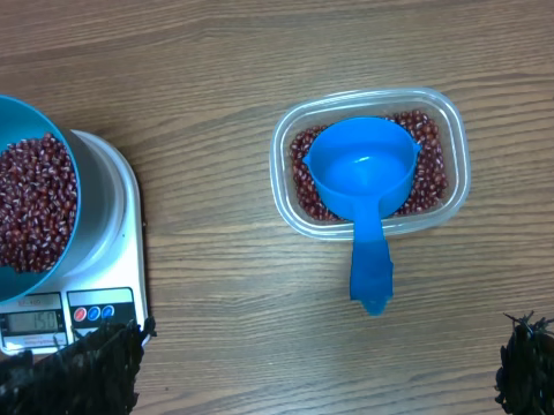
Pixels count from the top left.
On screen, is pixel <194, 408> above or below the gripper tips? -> below
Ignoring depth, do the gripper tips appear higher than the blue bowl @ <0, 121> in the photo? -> no
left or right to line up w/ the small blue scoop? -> right
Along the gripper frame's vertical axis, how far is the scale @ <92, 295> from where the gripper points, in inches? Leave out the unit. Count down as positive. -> 6.4
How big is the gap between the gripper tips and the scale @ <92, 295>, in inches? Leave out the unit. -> 14.2
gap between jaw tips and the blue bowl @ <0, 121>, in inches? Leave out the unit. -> 15.1
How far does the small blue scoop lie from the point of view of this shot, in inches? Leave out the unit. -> 13.1
